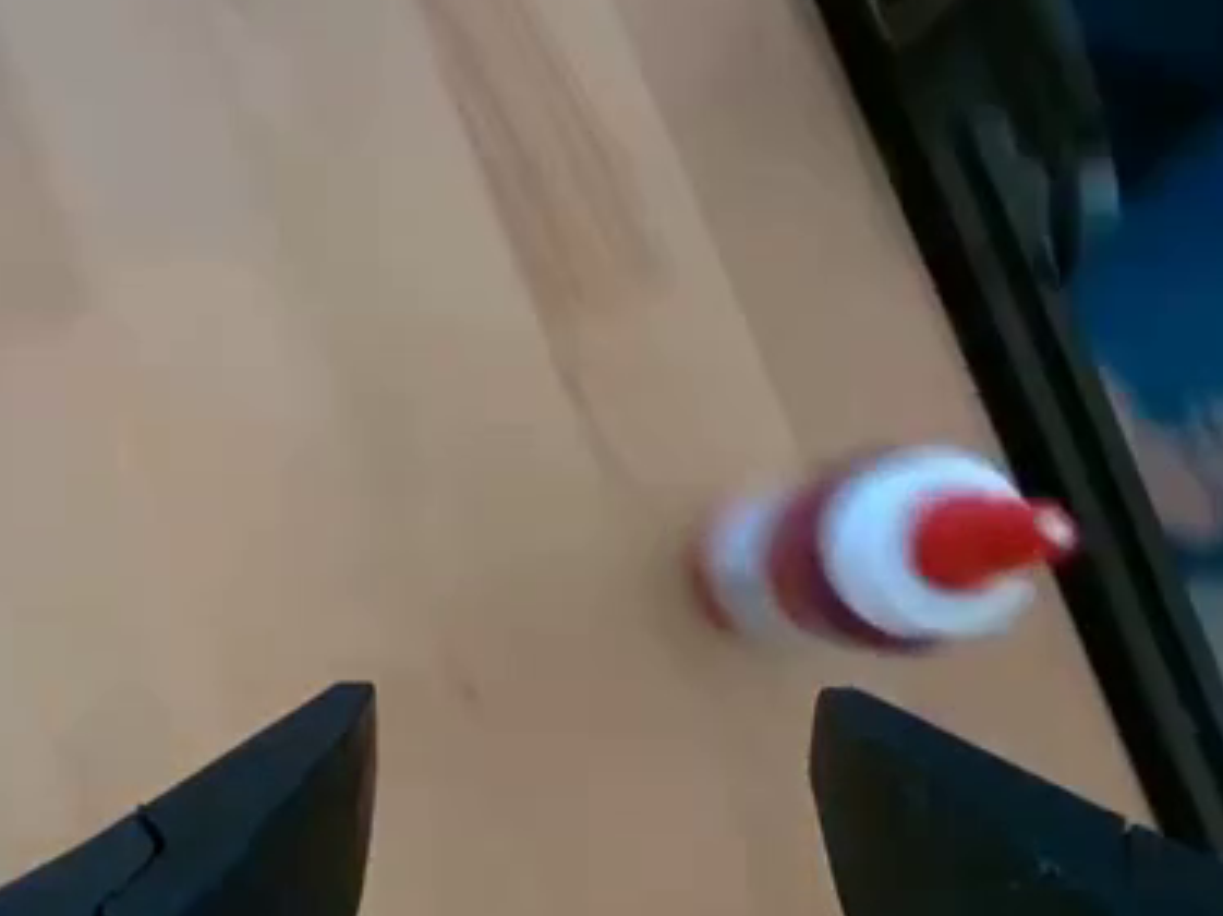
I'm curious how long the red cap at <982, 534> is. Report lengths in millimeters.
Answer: Roughly 22 mm at its longest.
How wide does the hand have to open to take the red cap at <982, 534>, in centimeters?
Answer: My estimate is 1.1 cm.
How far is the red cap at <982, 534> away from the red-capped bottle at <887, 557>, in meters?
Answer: Straight line: 0.016 m.
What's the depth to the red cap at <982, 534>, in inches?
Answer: It's about 5.7 in away.
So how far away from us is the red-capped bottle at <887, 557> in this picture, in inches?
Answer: 6.2 in or so.
